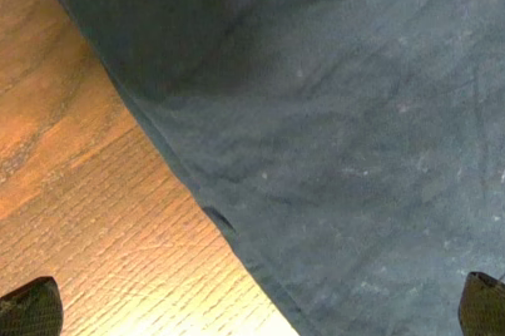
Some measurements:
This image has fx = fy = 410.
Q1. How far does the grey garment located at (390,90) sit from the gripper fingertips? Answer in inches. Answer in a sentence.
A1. The straight-line distance between the gripper tips and the grey garment located at (390,90) is 6.0 in.

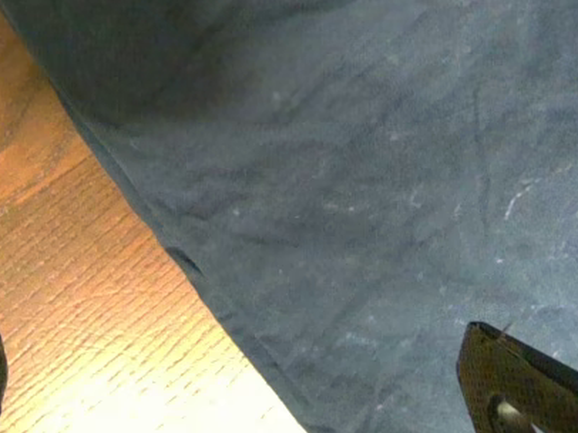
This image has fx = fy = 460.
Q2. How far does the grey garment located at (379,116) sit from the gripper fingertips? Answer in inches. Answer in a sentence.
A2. The straight-line distance between the gripper tips and the grey garment located at (379,116) is 6.0 in.

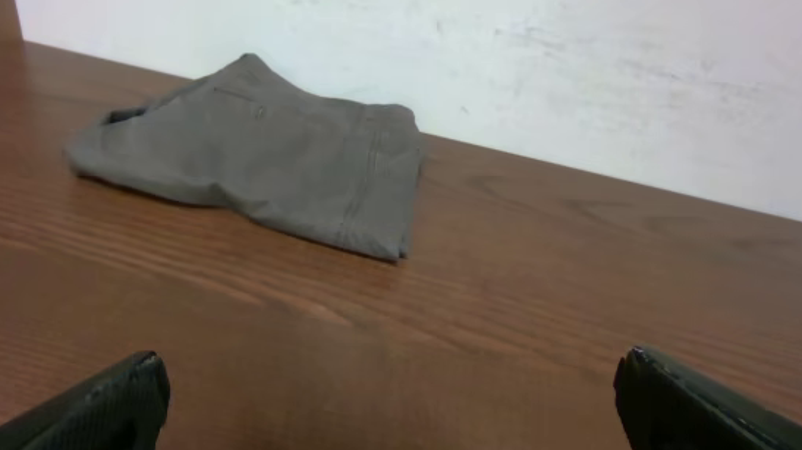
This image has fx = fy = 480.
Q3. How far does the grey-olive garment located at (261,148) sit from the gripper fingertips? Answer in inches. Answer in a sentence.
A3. The straight-line distance between the gripper tips and the grey-olive garment located at (261,148) is 13.7 in.

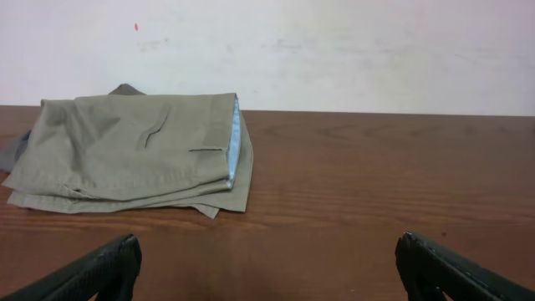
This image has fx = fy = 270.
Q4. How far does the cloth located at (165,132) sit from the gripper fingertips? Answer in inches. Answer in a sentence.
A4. The straight-line distance between the gripper tips and the cloth located at (165,132) is 13.4 in.

